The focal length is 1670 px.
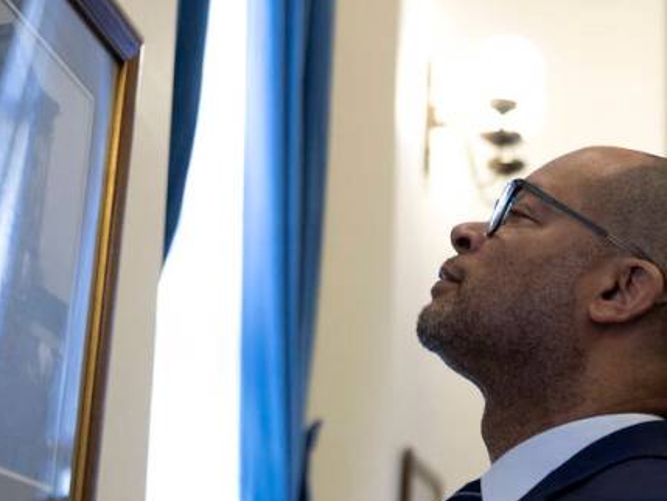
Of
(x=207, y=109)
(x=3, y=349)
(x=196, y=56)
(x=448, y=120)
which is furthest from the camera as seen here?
(x=448, y=120)

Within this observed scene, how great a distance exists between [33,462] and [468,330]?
0.55 meters

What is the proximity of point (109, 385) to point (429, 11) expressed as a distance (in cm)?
407

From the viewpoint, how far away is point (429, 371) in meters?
5.93

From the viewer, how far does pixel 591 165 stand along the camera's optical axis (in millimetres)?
2056

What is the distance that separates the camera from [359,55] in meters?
5.41

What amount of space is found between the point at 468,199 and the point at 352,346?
147cm

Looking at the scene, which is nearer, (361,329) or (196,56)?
(196,56)

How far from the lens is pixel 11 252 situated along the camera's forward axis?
6.44 feet

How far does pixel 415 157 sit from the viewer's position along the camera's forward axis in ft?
18.9

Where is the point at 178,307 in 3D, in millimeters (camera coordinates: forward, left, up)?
(4065, 373, -138)

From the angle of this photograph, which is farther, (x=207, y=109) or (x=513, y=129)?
(x=513, y=129)

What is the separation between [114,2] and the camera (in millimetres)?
2317

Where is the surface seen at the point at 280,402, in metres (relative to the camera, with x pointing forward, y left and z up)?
(4.07, 0.13, -0.37)

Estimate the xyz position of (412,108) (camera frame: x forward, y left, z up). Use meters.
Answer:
(5.69, -0.27, 0.48)

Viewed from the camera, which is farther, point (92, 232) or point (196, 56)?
point (196, 56)

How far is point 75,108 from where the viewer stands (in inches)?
86.0

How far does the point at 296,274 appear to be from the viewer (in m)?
4.20

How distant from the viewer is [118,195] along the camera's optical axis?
2322mm

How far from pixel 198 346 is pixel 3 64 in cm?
229

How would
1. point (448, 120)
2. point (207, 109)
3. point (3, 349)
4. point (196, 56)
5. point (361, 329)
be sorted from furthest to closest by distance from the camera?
point (448, 120) > point (361, 329) > point (207, 109) > point (196, 56) > point (3, 349)

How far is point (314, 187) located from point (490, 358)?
2496mm

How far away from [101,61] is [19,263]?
42cm
